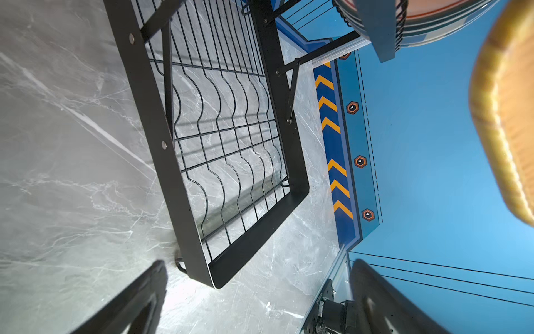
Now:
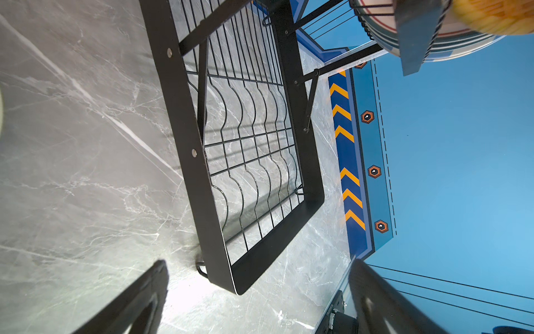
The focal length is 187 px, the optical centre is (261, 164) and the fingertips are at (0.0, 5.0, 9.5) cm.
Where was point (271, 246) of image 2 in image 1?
[255, 238]
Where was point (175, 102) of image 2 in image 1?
[140, 92]
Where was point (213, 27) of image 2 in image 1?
[172, 10]
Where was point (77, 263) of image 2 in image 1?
[38, 266]
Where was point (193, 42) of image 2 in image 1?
[155, 27]
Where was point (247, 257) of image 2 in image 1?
[229, 251]
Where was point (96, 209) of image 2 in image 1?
[58, 208]
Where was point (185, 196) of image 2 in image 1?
[160, 191]
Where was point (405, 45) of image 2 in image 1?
[369, 25]
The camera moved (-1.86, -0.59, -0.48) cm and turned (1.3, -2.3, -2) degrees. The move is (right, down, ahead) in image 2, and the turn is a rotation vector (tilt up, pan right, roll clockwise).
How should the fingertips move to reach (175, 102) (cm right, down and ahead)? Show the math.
Match in image 1: (140, 92)
Lens distortion: small
Without the rotation = (140, 92) rotated by (-1.3, 2.3, 2) degrees = (154, 95)
Shift in x = 154 − 175 = -21 px
Pixels from centre = 154 − 261 = -107 px
Depth = (focal length × move right − pixels from centre × move ahead) ÷ shift = (187 × (-1.86) − (-107) × (-0.48)) ÷ (-21) = (-347.82 − 51.36) ÷ (-21) = -399.18 ÷ (-21) = 19.0 cm
Right of the camera ≈ -8.7 cm
Down from the camera ≈ -5.8 cm
From the fingertips = (right, down, depth) − fingertips = (-8.7, -5.8, 19.0) − (0.0, 5.0, 9.5) = (-8.7, -10.8, 9.5) cm
Is that point where the fingertips would close? no
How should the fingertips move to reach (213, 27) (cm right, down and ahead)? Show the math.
Match in image 1: (172, 10)
Lens distortion: small
Without the rotation = (172, 10) rotated by (-1.3, 2.3, 2) degrees = (188, 17)
Shift in x = 188 − 213 = -25 px
Pixels from centre = 188 − 261 = -73 px
Depth = (focal length × move right − pixels from centre × move ahead) ÷ shift = (187 × (-1.86) − (-73) × (-0.48)) ÷ (-25) = (-347.82 − 35.04) ÷ (-25) = -382.86 ÷ (-25) = 15.3 cm
Right of the camera ≈ -3.9 cm
Down from the camera ≈ -10.4 cm
From the fingertips = (right, down, depth) − fingertips = (-3.9, -10.4, 15.3) − (0.0, 5.0, 9.5) = (-3.9, -15.4, 5.8) cm
Is that point where the fingertips would close? no
